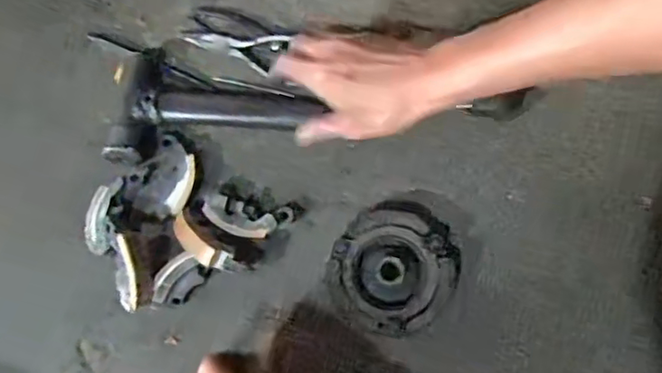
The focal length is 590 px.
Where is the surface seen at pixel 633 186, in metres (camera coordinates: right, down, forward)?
(0.256, 0.000, 0.496)

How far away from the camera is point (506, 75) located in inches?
14.57

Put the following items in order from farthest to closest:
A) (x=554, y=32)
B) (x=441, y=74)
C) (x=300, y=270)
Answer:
(x=300, y=270)
(x=441, y=74)
(x=554, y=32)

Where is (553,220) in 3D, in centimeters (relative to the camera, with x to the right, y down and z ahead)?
(19.1, 2.9, 50.4)

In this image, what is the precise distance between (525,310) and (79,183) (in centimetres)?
39.8

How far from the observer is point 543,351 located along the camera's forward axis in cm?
47.5

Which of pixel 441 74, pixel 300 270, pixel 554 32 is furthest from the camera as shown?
pixel 300 270

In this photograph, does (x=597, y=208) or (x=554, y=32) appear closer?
(x=554, y=32)

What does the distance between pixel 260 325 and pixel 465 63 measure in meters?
0.263

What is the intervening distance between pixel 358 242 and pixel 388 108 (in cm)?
11.7

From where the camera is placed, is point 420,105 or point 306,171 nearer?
point 420,105

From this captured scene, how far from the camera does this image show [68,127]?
53.3 cm

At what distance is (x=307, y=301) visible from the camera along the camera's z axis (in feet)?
1.600

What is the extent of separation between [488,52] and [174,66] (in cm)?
30.7

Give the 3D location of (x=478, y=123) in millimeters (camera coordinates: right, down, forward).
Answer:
(128, -54, 508)

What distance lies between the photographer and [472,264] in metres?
0.497

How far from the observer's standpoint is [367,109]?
42.7 cm

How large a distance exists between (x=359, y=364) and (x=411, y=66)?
0.238m

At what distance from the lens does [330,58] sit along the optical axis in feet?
1.435

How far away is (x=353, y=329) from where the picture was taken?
481 millimetres

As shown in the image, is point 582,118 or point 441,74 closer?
point 441,74

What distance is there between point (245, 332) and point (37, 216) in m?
0.206

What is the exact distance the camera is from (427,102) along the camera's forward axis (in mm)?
406
